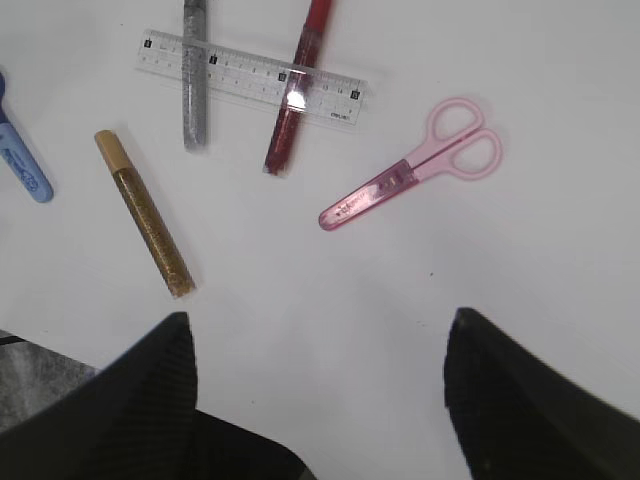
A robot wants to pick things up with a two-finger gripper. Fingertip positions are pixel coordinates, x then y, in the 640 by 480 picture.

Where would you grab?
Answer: [[126, 224], [167, 198]]

